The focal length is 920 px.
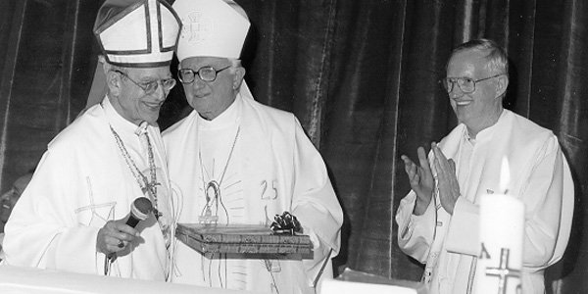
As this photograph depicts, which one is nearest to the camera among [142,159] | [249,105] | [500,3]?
[142,159]

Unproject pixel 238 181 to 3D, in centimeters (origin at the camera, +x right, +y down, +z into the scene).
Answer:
(-24, 15, 389)

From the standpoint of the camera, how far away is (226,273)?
3793 mm

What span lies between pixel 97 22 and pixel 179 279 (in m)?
1.09

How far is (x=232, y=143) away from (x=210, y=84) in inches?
11.2

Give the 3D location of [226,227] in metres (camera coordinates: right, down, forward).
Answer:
(-0.26, 0.31, 3.49)

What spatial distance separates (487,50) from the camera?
12.4 ft

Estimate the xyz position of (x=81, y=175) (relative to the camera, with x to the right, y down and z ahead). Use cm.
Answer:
(-73, 10, 316)

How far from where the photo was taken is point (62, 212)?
308 cm

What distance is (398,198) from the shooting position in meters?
4.91

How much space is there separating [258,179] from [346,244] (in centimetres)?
129

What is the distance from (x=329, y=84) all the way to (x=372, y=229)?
0.83 m

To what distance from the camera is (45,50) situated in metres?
4.69

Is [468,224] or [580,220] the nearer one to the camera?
[468,224]

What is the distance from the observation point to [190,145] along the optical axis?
12.8 ft

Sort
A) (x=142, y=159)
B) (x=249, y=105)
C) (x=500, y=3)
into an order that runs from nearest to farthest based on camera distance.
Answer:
1. (x=142, y=159)
2. (x=249, y=105)
3. (x=500, y=3)

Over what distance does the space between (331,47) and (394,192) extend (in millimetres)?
864

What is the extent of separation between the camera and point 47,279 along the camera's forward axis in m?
1.87

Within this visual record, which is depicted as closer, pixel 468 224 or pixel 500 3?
pixel 468 224

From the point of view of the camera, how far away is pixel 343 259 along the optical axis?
199 inches

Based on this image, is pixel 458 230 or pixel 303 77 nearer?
pixel 458 230

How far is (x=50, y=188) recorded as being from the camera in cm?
309

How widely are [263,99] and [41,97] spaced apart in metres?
1.15
